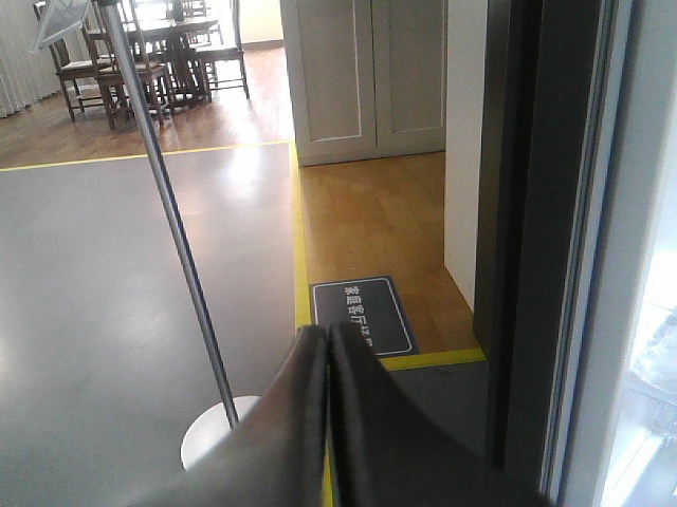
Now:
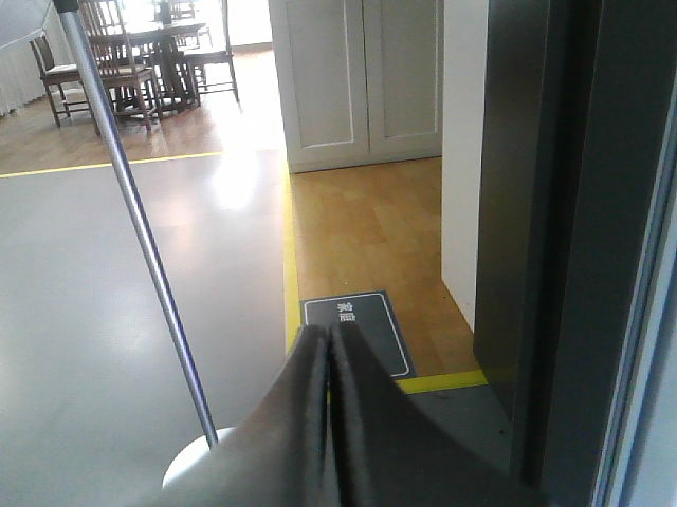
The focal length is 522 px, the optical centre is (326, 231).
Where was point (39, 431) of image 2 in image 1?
[65, 400]
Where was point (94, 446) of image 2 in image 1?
[117, 413]
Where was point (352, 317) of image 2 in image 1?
[359, 300]
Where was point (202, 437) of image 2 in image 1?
[220, 404]
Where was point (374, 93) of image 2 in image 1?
[382, 89]
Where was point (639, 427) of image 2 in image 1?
[586, 333]
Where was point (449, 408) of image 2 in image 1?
[449, 381]
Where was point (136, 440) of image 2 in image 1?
[156, 409]
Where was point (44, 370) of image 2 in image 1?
[68, 346]
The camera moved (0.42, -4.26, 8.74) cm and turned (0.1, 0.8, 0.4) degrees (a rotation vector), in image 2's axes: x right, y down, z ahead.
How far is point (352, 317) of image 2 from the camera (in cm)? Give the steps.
Same point in image 1: (359, 300)
Lens distortion: small
Without the rotation = (359, 300) rotated by (-0.1, -0.8, -0.4) degrees = (352, 301)
Shift in y = 301 − 317 = -16 px
Pixels from centre = 301 − 231 = 70 px
Depth = (focal length × move down − pixels from centre × move ahead) ÷ shift = (522 × (-4.26) − 70 × 8.74) ÷ (-16) = (-2223.72 − 611.8) ÷ (-16) = -2835.52 ÷ (-16) = 177.2 cm
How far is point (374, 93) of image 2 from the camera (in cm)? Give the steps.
Same point in image 1: (382, 89)
Lens distortion: small
Without the rotation = (382, 89) rotated by (-0.1, -0.8, -0.4) degrees = (374, 90)
Shift in y = 90 − 93 = -3 px, too small to triangulate
Depth by eye ≈ 298.2 cm
